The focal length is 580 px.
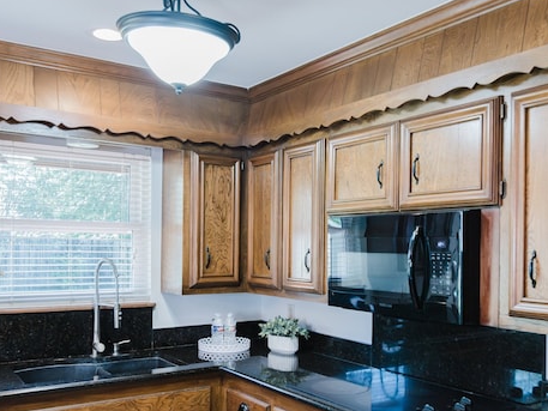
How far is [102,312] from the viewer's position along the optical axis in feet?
10.5

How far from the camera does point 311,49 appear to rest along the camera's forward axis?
9.17 ft

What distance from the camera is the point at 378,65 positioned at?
2.64 metres

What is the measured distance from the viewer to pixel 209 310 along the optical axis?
3588 mm

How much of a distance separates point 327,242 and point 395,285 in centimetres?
51

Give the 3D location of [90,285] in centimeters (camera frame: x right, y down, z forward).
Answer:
(-104, 45, 323)

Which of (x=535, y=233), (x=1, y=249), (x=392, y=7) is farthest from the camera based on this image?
(x=1, y=249)

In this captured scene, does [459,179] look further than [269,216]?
No

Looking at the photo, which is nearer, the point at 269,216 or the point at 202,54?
the point at 202,54

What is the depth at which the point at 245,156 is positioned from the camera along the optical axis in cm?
342

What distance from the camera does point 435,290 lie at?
221 centimetres

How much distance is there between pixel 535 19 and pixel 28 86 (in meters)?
2.21

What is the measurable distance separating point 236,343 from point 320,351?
0.48m

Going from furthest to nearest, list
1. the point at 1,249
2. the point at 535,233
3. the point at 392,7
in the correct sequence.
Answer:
the point at 1,249 → the point at 392,7 → the point at 535,233

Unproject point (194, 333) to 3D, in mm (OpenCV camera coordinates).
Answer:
(-484, 784, 3496)

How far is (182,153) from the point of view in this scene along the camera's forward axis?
10.6ft

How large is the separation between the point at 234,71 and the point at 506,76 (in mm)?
1499

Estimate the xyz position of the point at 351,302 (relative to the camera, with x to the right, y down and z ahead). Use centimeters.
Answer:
(35, 44, 262)

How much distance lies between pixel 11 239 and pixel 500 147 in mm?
2408

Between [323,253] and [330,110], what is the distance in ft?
2.28

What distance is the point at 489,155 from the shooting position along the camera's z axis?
2.10m

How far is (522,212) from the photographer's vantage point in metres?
2.00

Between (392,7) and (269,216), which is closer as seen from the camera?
(392,7)
